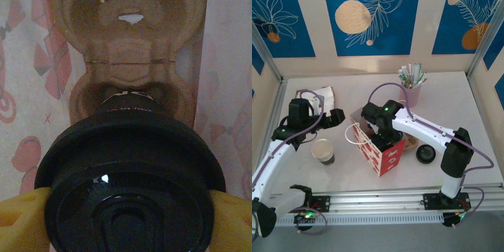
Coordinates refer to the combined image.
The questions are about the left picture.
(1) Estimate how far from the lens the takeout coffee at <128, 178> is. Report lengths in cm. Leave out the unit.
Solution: 7.1
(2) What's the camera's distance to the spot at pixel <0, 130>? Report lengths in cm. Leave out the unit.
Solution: 9.7
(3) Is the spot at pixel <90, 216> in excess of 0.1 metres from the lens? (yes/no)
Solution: No.
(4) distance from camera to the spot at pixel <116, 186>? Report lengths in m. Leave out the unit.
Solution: 0.072
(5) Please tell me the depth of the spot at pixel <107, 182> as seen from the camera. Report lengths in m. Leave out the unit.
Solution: 0.071
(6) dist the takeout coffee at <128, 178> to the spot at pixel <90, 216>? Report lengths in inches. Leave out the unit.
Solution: 0.9
